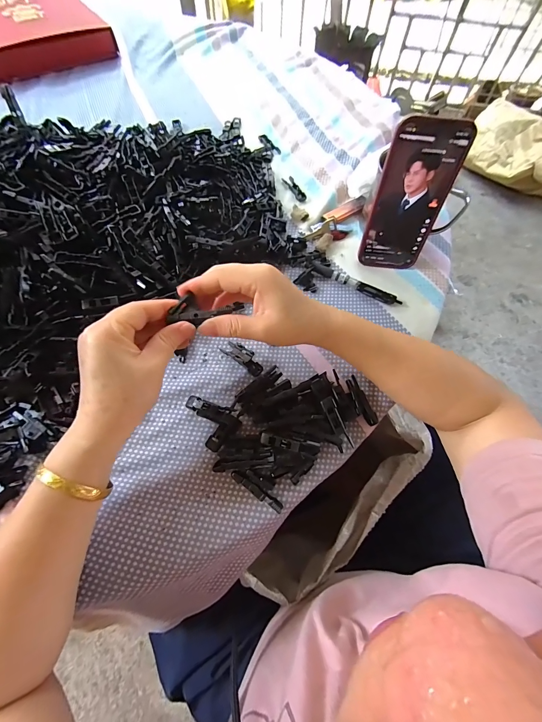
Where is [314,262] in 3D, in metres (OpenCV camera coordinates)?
(0.058, -0.129, 0.401)

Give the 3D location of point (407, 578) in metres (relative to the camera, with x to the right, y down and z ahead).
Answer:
(0.137, 0.218, 0.306)

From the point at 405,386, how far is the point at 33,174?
0.48m

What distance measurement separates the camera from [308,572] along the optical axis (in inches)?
16.66

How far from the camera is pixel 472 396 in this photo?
0.986 feet

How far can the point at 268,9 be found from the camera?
6.035 feet

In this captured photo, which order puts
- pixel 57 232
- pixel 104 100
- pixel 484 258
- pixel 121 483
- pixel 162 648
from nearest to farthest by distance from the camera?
pixel 121 483
pixel 57 232
pixel 162 648
pixel 104 100
pixel 484 258

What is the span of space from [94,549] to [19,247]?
0.981 feet

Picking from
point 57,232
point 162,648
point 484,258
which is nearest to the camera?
point 57,232

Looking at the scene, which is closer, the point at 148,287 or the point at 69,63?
the point at 148,287

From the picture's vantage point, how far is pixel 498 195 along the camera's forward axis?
179.3cm

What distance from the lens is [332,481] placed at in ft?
2.66

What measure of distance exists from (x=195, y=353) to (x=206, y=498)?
15.4 cm

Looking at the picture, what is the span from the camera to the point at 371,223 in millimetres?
373

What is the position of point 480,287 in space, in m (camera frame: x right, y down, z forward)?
(1.012, -0.354, 1.475)

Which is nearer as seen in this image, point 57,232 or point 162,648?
point 57,232

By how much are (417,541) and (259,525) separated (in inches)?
17.19

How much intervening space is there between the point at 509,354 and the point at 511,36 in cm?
194.2

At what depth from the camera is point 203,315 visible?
0.26 m

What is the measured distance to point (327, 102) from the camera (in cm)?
59.4

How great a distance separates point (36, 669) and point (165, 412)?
201 mm

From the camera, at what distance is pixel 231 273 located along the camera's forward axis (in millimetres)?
250
